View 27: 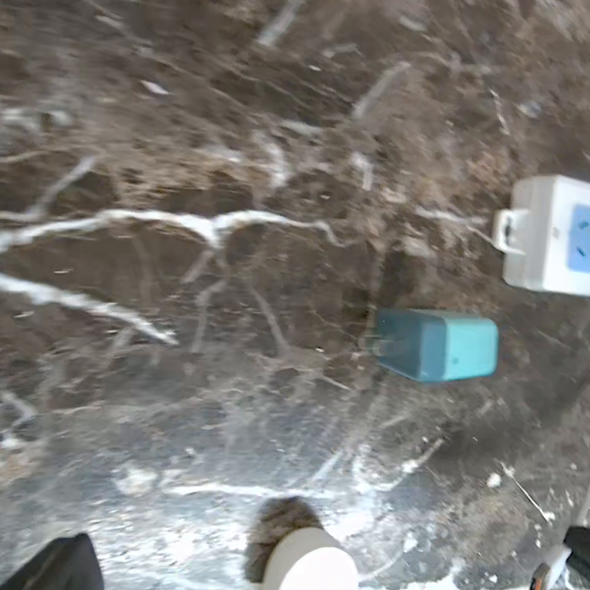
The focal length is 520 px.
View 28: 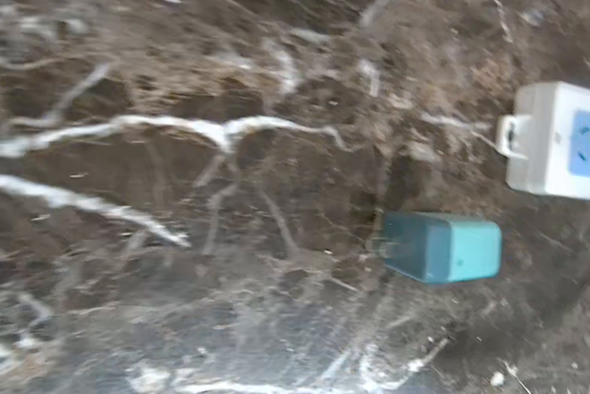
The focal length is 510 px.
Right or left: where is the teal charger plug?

right

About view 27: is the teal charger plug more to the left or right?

right

